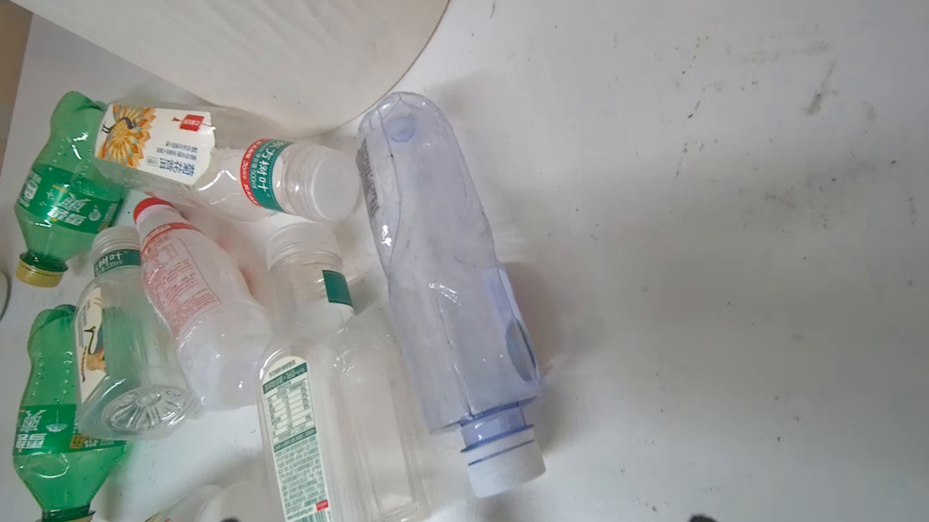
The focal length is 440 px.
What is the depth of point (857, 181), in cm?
17.1
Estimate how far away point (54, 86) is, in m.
0.519
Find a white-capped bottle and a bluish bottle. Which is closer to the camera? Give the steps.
White-capped bottle: at (200, 155), depth: about 26.3 cm
Bluish bottle: at (466, 345), depth: about 18.1 cm
Compare the depths: 18.1 < 26.3
Answer: bluish bottle
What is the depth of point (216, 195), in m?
0.269
